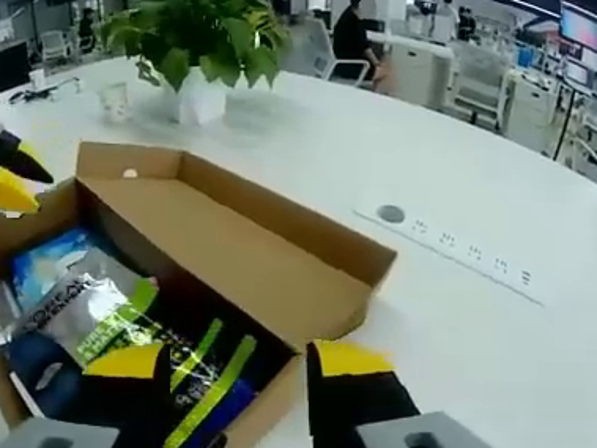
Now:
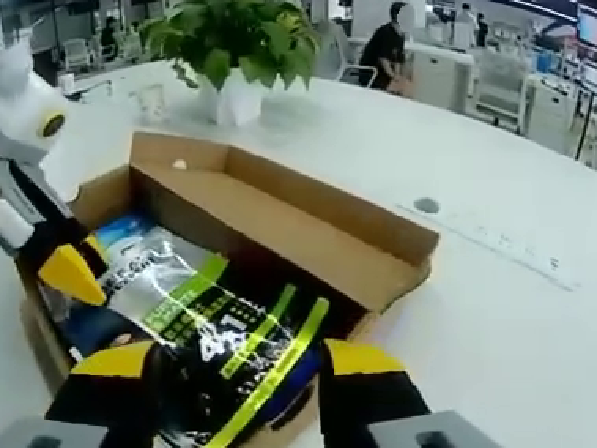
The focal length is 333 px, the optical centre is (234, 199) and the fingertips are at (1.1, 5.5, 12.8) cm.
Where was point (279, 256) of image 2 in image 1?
[208, 287]
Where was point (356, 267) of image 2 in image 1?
[304, 288]
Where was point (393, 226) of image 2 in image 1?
[347, 242]
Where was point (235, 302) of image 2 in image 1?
[162, 334]
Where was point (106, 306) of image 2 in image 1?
[42, 332]
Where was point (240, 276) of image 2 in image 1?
[168, 307]
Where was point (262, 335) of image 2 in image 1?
[186, 371]
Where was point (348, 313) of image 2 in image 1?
[276, 353]
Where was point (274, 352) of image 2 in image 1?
[197, 391]
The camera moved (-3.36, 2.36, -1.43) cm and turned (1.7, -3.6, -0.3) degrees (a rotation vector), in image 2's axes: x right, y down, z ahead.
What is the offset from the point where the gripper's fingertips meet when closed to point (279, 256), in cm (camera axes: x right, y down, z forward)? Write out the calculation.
In image 1: (208, 287)
Lens distortion: small
Without the rotation = (208, 287) rotated by (-1.7, 3.6, 0.3) degrees = (228, 297)
Disparity in x = 228 - 279 = -51 px
Pixels from centre = 228 - 234 = -6 px
Depth = (focal length · move right - pixels from centre · move ahead) / disparity = (333 · (-3.36) - (-6) · (-1.43)) / (-51) = (-1118.88 - 8.58) / (-51) = -1127.46 / (-51) = 22.1 cm
Right of the camera = (x - centre x) · depth / focal length = (279 - 234) · 22.1 / 333 = 3.0 cm
Down from the camera = (y - centre y) · depth / focal length = (256 - 199) · 22.1 / 333 = 3.8 cm
Offset = (right, down, depth) - fingertips = (3.0, 3.8, 22.1) - (1.1, 5.5, 12.8) = (1.9, -1.7, 9.3) cm
Would the fingertips close on that exact spot? no
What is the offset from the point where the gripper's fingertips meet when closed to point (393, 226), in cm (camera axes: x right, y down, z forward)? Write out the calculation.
In image 1: (347, 242)
Lens distortion: noticeable, but triangulation still works here
Without the rotation = (347, 242) rotated by (-1.7, 3.6, 0.3) degrees = (371, 254)
Disparity in y = 254 - 226 = 28 px
Pixels from centre = 254 - 199 = 55 px
Depth = (focal length · move down - pixels from centre · move ahead) / disparity = (333 · 2.36 - 55 · (-1.43)) / 28 = (785.88 - (-78.65)) / 28 = 864.53 / 28 = 30.9 cm
Right of the camera ≈ 16.1 cm
Down from the camera ≈ 2.7 cm
Offset = (right, down, depth) - fingertips = (16.1, 2.7, 30.9) - (1.1, 5.5, 12.8) = (15.0, -2.8, 18.1) cm
Would the fingertips close on that exact spot? no
